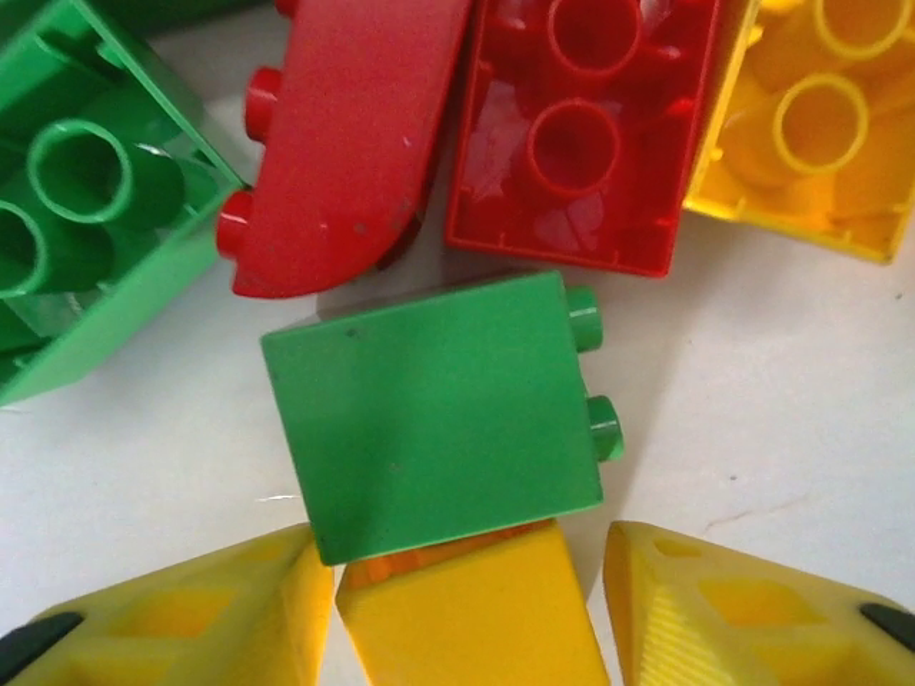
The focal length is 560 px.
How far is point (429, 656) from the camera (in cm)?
7.5
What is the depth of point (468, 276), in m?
0.099
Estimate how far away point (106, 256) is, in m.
0.087
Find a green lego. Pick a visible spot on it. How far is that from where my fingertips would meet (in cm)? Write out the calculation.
Where the fingertips would meet: at (467, 551), depth ≈ 9.4 cm
Green lego: at (439, 420), depth ≈ 7.0 cm
Forward = object depth − fingertip depth = 7.0 − 9.4 = -2.4 cm
Right of the fingertips ≈ -0.4 cm
Down from the fingertips ≈ -2.5 cm
Straight-line distance = √(forward² + right² + down²) = √((-2.4)² + (-0.4)² + (-2.5)²) = 3.5 cm
